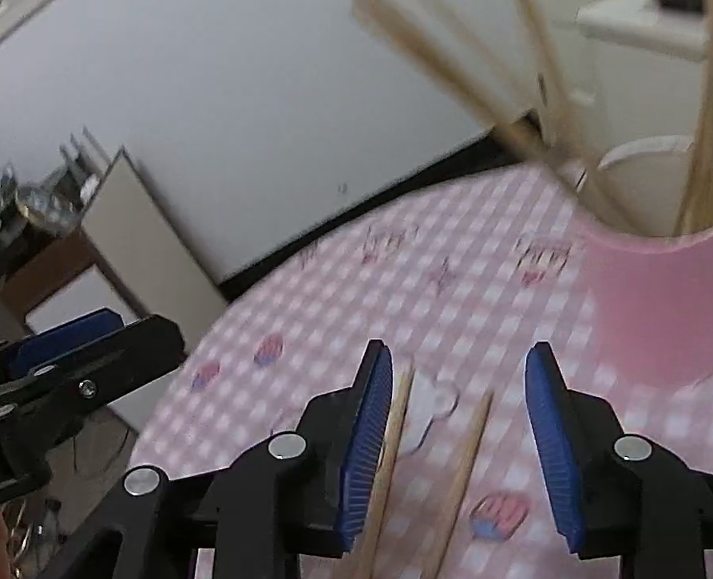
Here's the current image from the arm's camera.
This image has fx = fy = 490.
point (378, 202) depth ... 176.2 cm.
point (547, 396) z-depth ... 9.8 cm.
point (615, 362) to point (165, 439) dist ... 33.6 cm.
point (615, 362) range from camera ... 23.6 cm.
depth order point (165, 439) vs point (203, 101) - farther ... Point (203, 101).
